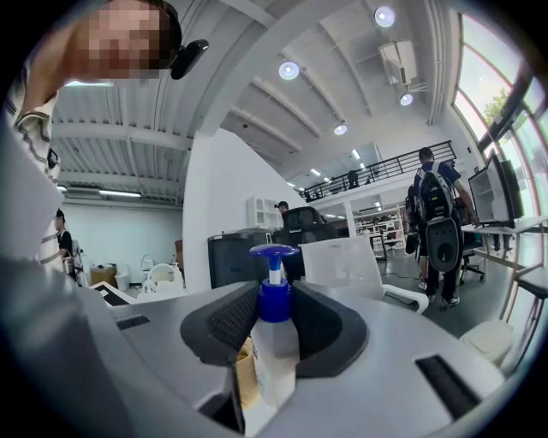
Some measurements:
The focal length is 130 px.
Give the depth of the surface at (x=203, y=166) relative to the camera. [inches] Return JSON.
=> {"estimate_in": 53.7}
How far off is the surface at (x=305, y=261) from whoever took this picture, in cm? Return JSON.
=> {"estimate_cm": 71.9}
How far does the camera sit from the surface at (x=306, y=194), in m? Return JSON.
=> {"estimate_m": 6.775}
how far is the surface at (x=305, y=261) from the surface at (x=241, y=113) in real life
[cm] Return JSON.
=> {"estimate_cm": 558.0}
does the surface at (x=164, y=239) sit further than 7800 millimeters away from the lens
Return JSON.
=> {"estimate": false}
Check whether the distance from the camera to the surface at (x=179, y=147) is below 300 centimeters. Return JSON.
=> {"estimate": true}
